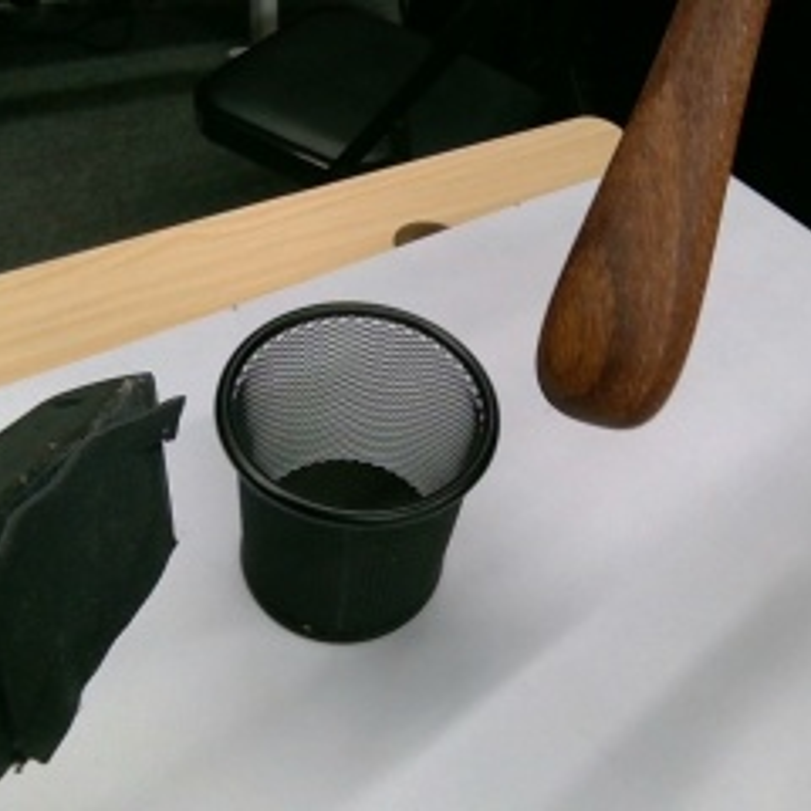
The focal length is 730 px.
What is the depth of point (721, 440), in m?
0.384
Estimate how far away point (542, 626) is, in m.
0.299
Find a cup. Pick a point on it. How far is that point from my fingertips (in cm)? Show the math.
Where the fingertips would meet: pixel (525, 447), depth ~ 11.2 cm
Cup: pixel (356, 407), depth ~ 29.7 cm
Forward = object depth - fingertip depth = 29.7 - 11.2 = 18.5 cm
Right of the fingertips ~ -5.1 cm
Down from the fingertips ~ -0.5 cm
Distance = sqrt(forward**2 + right**2 + down**2) = sqrt(18.5**2 + (-5.1)**2 + (-0.5)**2) = 19.2 cm
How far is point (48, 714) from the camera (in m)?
0.070
